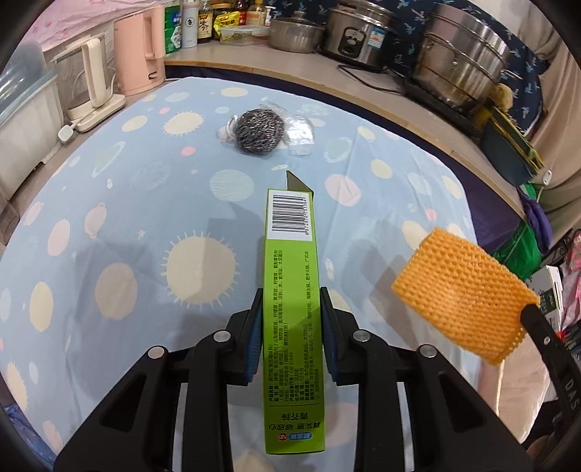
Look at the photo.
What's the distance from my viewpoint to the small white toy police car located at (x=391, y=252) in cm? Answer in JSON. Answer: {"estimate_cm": null}
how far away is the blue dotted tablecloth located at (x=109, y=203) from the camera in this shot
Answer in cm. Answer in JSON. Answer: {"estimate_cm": 18.5}
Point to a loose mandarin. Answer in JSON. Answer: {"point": null}
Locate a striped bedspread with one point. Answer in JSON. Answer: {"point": null}
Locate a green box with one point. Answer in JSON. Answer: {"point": [292, 291]}
